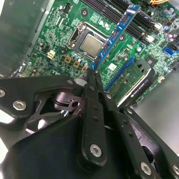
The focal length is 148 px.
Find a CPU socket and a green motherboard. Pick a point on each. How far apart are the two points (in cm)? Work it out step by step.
CPU socket: at (90, 42), depth ≈ 25.6 cm
Green motherboard: at (55, 37), depth ≈ 26.0 cm
Difference across the image ≈ 6.2 cm
Depth difference = 26.0 − 25.6 = 0.4 cm
Total distance = √(difference across the image² + depth difference²) = √(6.2² + 0.4²) = 6.2 cm
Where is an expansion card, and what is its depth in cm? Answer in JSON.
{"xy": [135, 79], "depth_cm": 22.3}
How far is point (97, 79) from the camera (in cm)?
15.5
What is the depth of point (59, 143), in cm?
6.9
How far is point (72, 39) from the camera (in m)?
0.258
